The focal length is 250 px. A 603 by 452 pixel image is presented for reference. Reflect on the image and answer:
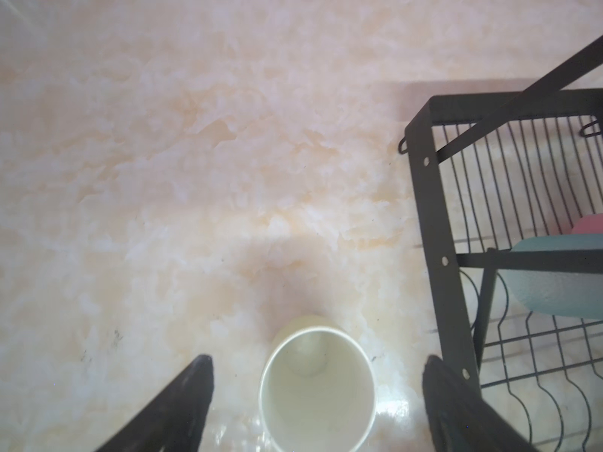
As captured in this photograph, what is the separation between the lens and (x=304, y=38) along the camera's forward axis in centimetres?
33.0

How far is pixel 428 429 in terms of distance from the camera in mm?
267

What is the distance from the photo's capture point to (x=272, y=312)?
276 millimetres

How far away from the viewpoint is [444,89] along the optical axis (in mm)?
332

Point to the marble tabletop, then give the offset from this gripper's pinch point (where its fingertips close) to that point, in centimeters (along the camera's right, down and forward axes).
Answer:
(159, 176), offset (-16.2, -10.2, 19.7)

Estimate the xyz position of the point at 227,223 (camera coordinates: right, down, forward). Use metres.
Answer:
(-0.082, -0.002, 0.287)

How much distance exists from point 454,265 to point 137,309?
312mm

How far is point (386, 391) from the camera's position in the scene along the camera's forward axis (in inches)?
10.66

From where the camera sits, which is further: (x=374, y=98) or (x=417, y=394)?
(x=374, y=98)

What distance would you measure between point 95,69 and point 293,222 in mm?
282

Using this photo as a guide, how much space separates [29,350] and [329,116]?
38.4 centimetres

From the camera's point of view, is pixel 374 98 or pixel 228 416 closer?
pixel 228 416

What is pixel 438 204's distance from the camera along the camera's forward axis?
0.778 ft

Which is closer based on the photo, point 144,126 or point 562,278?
point 562,278

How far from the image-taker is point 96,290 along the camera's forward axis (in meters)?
0.269

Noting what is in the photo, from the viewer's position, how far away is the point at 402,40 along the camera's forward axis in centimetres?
34.0

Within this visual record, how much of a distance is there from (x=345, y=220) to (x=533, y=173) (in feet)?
0.868

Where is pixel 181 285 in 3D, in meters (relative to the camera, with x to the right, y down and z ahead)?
(-0.126, 0.059, 0.274)
